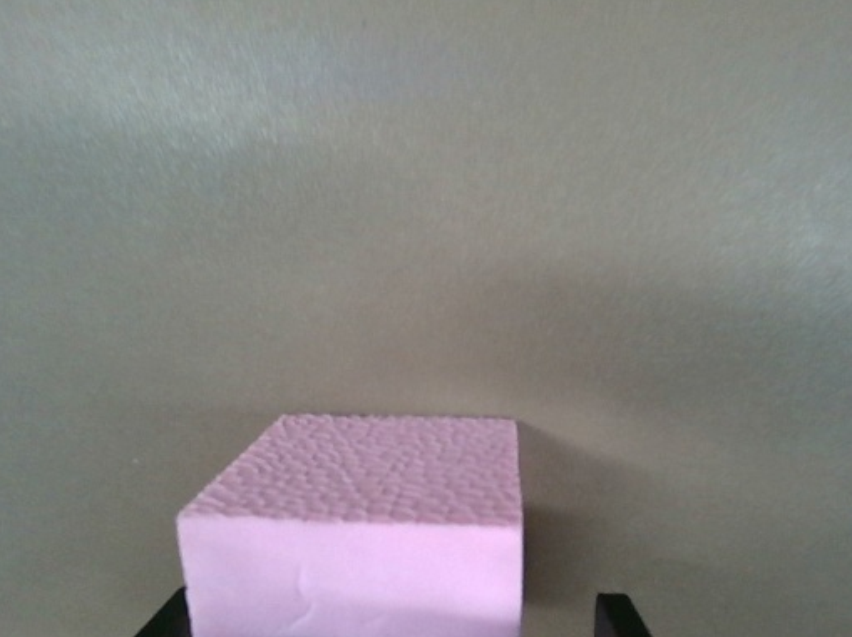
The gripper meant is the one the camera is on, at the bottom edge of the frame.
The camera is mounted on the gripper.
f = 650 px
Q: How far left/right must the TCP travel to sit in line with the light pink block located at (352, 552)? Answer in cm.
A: Close to 0.5 centimeters to the left.
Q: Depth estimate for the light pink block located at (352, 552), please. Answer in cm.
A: It's 10.8 centimeters away.
